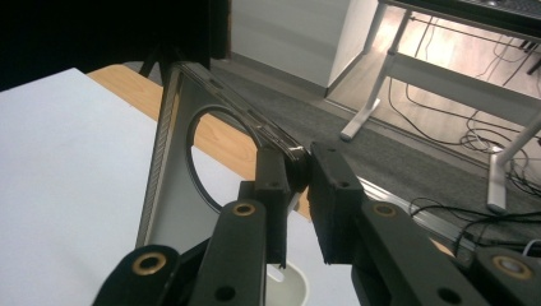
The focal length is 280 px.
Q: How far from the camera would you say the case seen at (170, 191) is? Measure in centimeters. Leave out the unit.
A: 16.1
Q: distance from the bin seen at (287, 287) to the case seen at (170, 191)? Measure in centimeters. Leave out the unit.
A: 14.4
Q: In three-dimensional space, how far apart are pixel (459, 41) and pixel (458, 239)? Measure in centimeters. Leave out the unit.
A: 238.6
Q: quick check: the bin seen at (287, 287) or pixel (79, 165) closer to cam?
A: bin seen at (287, 287)
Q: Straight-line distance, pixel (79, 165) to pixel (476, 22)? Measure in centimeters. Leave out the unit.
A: 112.0
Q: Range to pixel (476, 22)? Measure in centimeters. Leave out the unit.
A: 86.2
